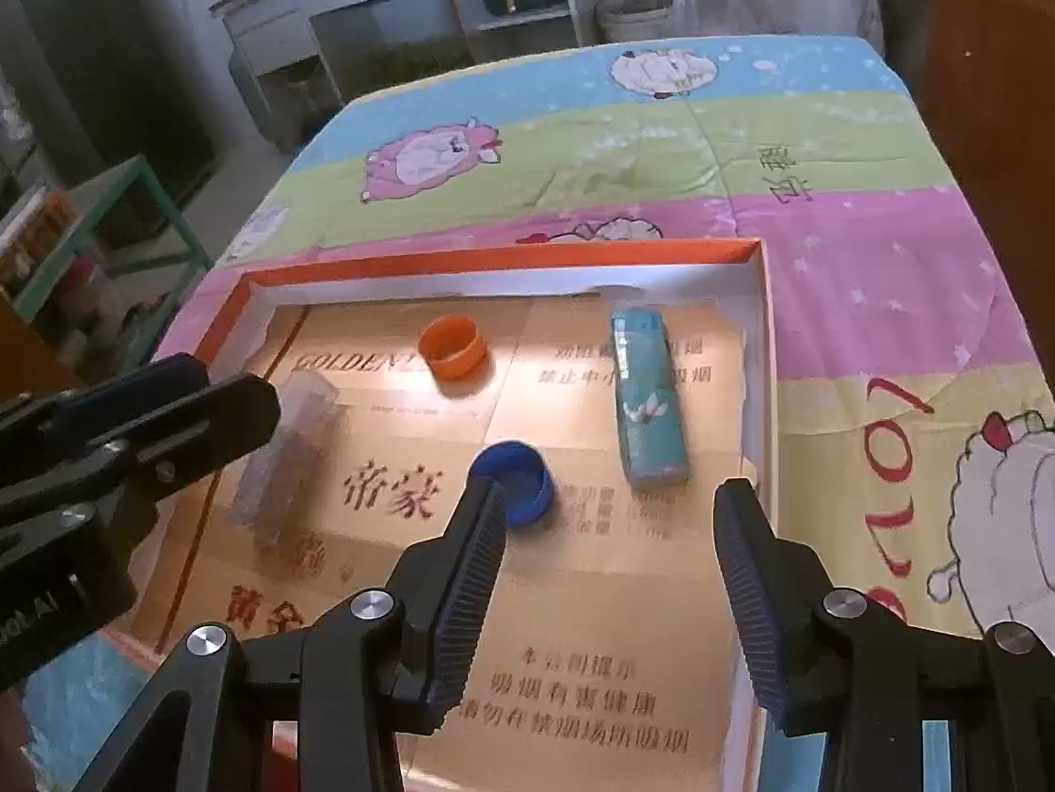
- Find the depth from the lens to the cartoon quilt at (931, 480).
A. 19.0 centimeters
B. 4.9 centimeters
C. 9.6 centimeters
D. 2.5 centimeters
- A
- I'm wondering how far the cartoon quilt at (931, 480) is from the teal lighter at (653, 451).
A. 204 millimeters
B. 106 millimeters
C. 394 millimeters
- B
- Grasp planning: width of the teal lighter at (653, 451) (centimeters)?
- 2.3 centimeters
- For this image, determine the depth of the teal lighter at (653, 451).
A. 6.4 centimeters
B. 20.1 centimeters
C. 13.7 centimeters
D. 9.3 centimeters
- B
